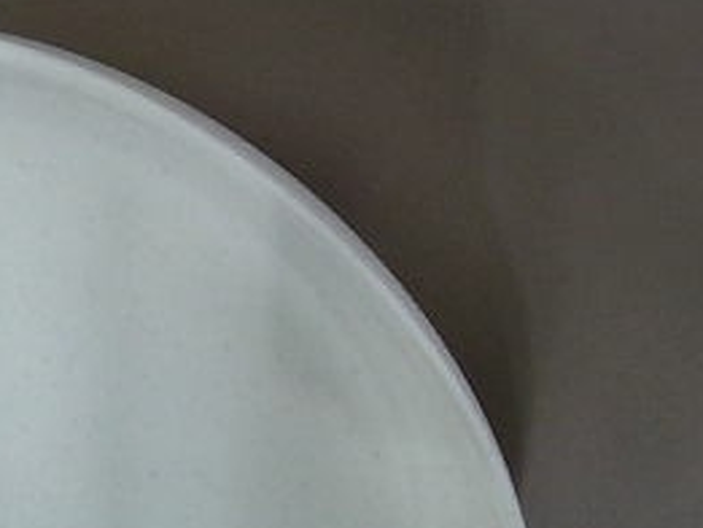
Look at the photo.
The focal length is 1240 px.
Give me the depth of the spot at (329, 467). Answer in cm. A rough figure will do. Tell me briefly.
Approximately 22 cm.
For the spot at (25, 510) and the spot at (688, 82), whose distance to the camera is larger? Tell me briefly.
My answer is the spot at (25, 510).
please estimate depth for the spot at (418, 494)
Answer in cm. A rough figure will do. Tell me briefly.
Approximately 22 cm.
